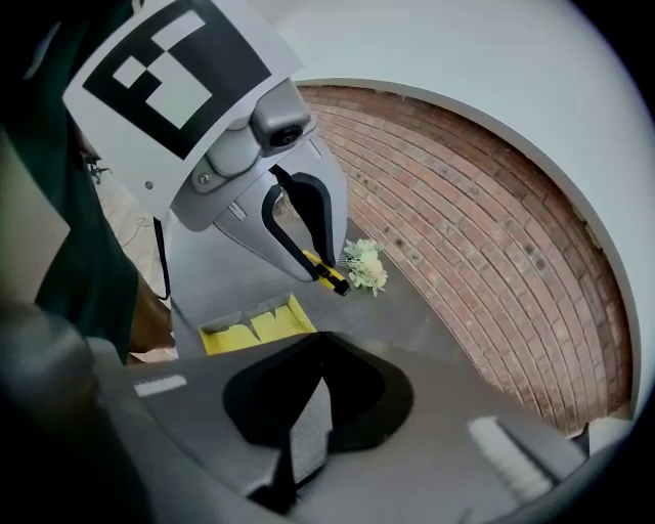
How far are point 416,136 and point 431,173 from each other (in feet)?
0.63

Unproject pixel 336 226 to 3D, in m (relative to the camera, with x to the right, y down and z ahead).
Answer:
(0.008, -0.028, 0.134)

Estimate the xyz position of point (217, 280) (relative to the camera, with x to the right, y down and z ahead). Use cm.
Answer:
(-26.6, 5.5, 33.1)

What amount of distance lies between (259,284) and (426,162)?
78.1 centimetres

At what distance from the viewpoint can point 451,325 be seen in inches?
21.49

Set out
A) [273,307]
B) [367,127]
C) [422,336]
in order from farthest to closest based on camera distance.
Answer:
[367,127] → [422,336] → [273,307]

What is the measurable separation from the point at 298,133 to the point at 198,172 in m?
0.06

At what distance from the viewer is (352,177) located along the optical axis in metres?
0.83

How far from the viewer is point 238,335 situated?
0.27 metres

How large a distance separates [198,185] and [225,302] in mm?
317

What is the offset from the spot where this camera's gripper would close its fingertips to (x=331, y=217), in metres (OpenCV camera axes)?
(0.011, -0.088, 0.022)

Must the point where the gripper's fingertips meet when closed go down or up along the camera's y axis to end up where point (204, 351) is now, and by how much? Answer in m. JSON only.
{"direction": "down", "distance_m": 0.124}

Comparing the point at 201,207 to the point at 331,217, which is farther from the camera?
the point at 331,217

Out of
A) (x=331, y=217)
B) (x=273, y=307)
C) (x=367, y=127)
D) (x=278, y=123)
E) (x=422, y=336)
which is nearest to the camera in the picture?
(x=278, y=123)

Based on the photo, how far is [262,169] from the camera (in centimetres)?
8.8

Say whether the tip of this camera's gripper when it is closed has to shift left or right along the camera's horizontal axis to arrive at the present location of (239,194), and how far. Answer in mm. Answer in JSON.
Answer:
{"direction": "left", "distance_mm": 48}

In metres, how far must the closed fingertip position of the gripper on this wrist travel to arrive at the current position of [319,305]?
0.31

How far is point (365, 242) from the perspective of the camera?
0.58 m

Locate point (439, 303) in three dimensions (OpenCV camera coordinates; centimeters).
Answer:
(50.3, 20.1, 58.7)

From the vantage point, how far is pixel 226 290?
32.6 centimetres

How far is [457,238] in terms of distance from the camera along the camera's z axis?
1.654 ft

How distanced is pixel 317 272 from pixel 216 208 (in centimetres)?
10.1

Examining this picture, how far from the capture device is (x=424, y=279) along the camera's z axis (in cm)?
63.3

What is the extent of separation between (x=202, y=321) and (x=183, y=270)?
14.5 centimetres

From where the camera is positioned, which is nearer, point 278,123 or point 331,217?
point 278,123

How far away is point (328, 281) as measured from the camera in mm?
139

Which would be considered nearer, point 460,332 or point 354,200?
point 460,332
